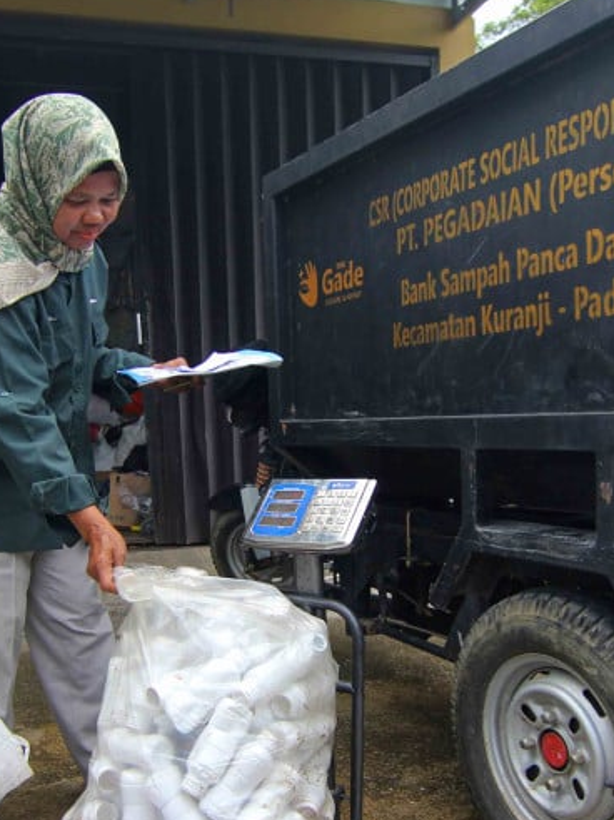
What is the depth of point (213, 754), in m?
1.809
